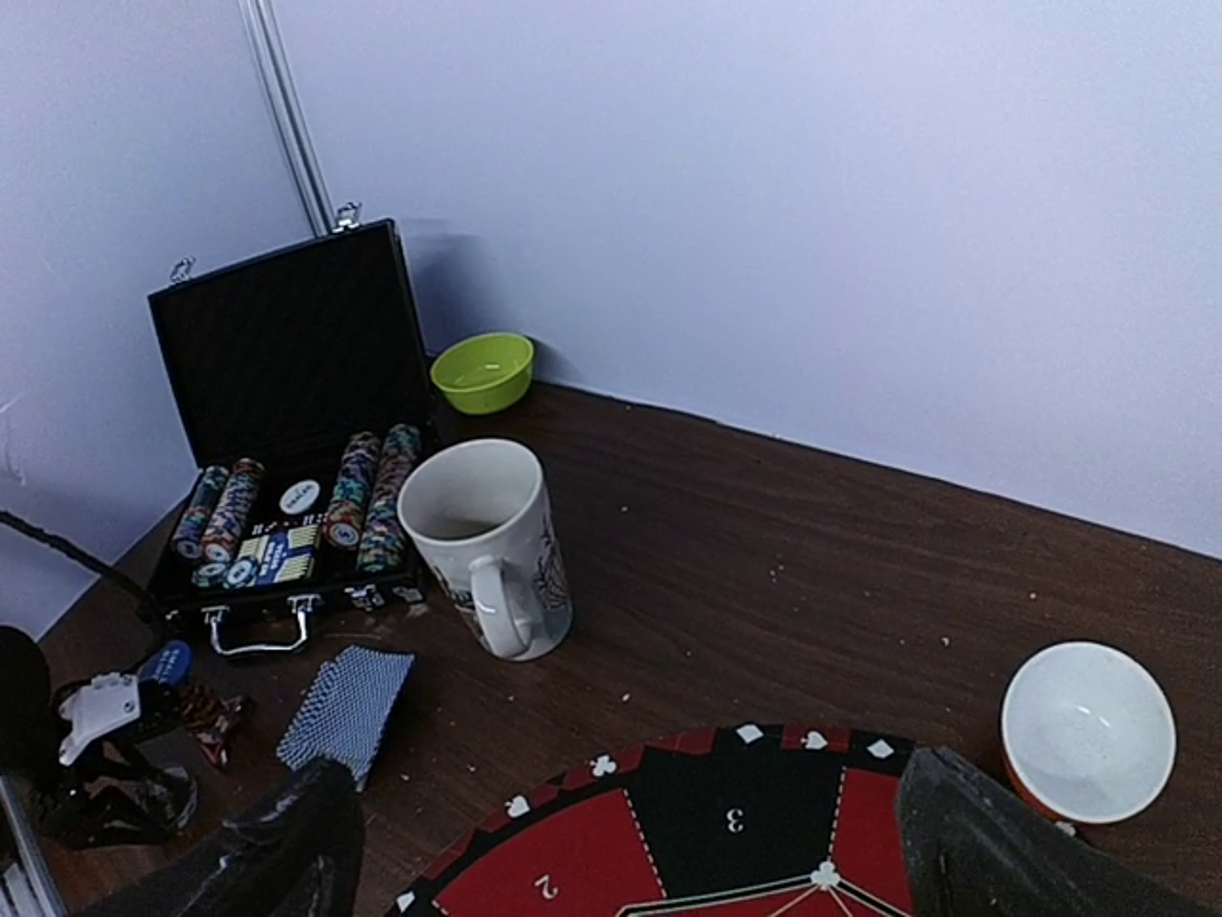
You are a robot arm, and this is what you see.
Is the patterned mug at pixel (472, 505) too wide to fit between gripper fingers opened all the way to 140 mm?
Answer:
nope
Using the wrist camera's axes, express the position of the patterned mug at pixel (472, 505) relative to the black carry case at pixel (291, 348) as left/right, up/down and forward/back distances. I need it in millimetres. Roughly is fine.
Answer:
right: 239 mm, down: 143 mm, back: 174 mm
